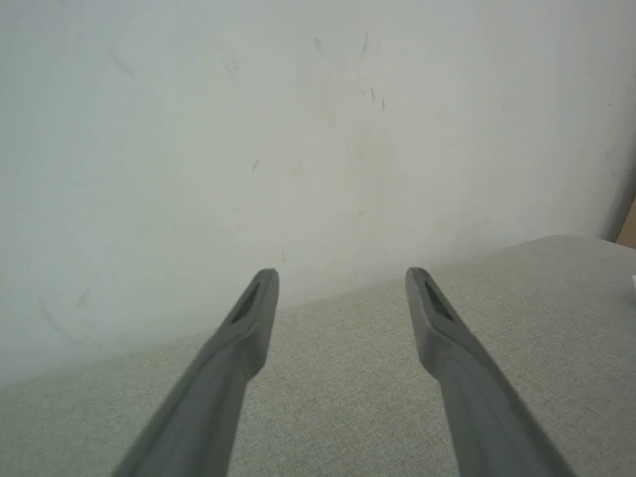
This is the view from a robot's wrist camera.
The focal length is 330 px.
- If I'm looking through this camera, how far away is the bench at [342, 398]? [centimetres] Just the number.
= 23.3
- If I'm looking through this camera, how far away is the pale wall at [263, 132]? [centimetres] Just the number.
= 37.5
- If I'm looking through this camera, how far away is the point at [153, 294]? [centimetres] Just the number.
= 39.9
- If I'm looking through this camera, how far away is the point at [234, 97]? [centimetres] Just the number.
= 34.9
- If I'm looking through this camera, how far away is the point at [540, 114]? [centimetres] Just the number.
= 57.1
